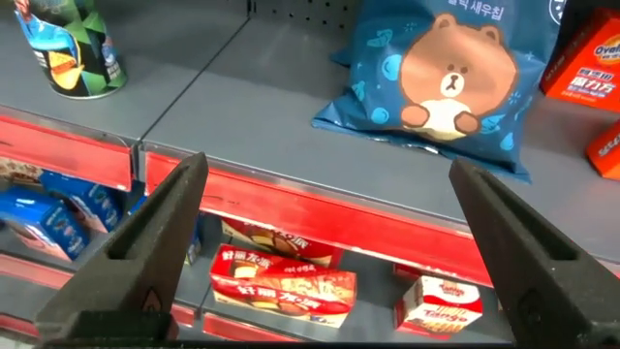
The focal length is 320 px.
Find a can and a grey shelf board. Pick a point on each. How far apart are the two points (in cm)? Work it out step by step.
Can: pixel (63, 25), depth ~ 25.2 cm
Grey shelf board: pixel (239, 116), depth ~ 29.7 cm
Offset across the image ~ 14.5 cm
Depth offset = 29.7 - 25.2 = 4.5 cm
Total distance = sqrt(offset across the image**2 + depth offset**2) = sqrt(14.5**2 + 4.5**2) = 15.2 cm
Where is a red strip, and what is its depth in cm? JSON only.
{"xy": [231, 330], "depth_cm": 58.1}
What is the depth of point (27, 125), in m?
0.28
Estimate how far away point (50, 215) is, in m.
0.53
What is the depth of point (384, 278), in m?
0.63
